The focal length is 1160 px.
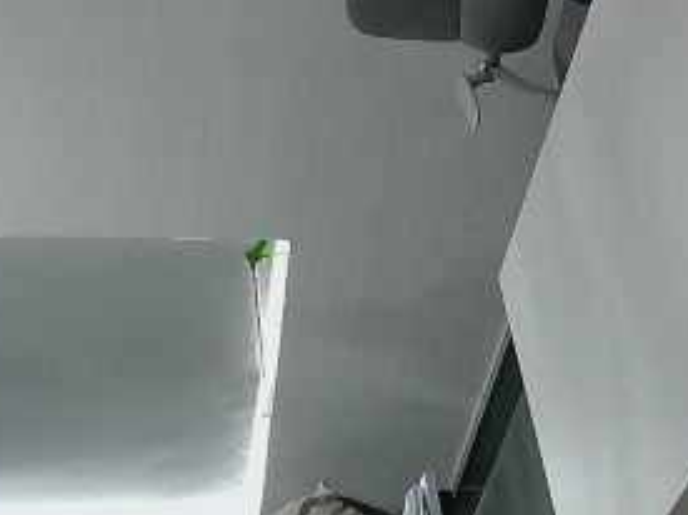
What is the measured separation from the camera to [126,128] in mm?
3017

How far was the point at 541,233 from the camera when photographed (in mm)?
1558

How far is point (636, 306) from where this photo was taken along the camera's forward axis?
125.0cm

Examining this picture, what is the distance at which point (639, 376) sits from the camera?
48.78 inches

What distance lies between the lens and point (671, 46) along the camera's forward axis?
1.179 metres

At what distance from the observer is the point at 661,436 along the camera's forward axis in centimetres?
118.7

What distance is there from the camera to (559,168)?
4.912ft
